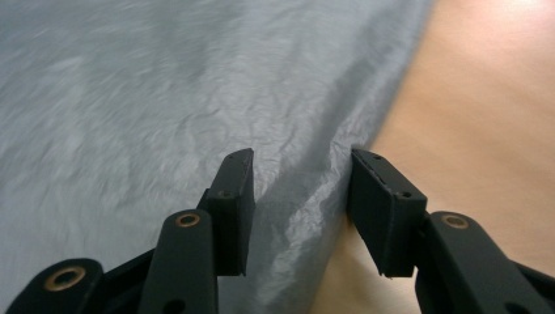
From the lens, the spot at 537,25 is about 14.0 cm away.
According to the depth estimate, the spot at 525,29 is 13.9 cm from the camera.
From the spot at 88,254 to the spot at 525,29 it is 21.4 cm.
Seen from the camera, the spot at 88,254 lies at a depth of 9.4 cm.
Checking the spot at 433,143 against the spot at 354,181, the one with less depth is the spot at 354,181.
